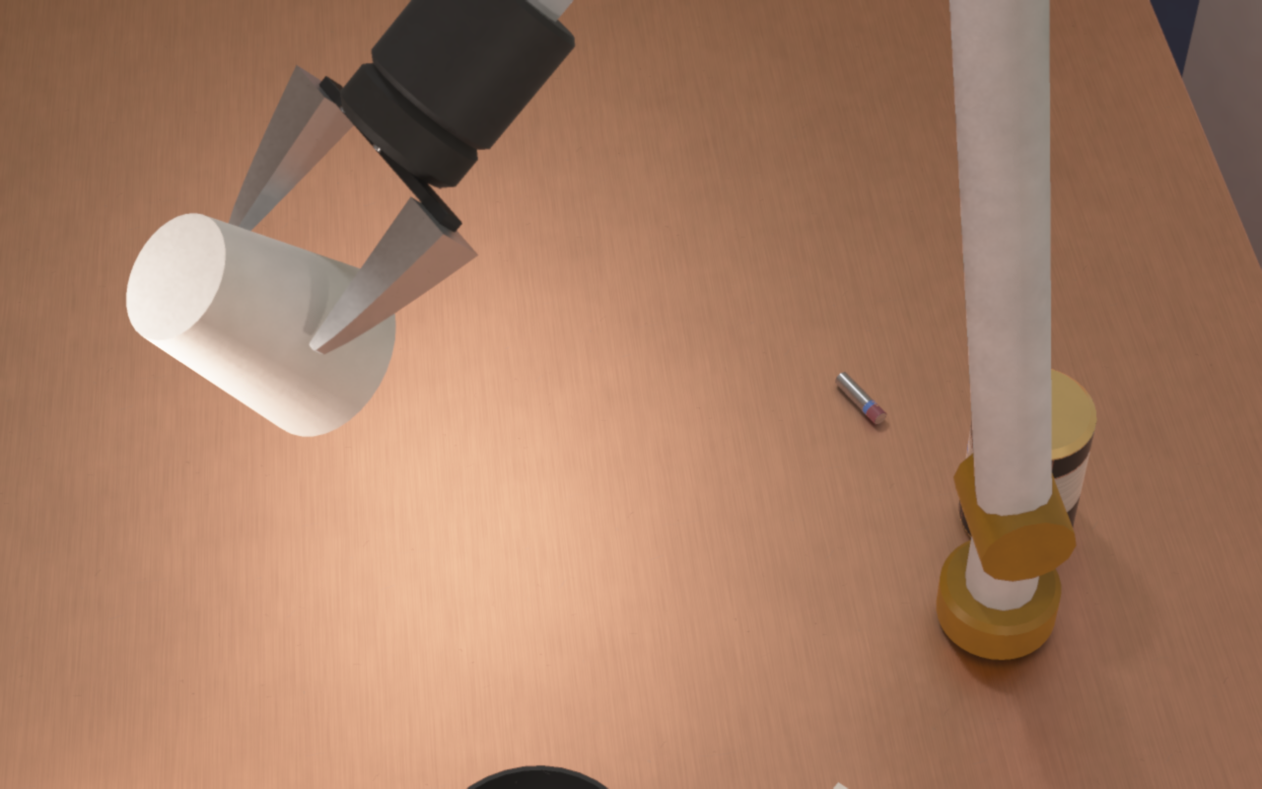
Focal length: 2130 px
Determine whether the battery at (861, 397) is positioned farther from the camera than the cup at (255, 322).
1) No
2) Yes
2) Yes
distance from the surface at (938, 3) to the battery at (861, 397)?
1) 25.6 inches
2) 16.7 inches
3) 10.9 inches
2) 16.7 inches
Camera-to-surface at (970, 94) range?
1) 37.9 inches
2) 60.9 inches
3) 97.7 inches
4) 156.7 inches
1) 37.9 inches
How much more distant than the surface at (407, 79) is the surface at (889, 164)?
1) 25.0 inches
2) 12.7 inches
1) 25.0 inches
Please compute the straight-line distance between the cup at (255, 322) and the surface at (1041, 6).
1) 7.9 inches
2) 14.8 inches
2) 14.8 inches
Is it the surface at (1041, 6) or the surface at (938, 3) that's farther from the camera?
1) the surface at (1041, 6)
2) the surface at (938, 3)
2) the surface at (938, 3)
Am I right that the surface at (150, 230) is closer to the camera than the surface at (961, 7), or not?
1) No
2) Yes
1) No
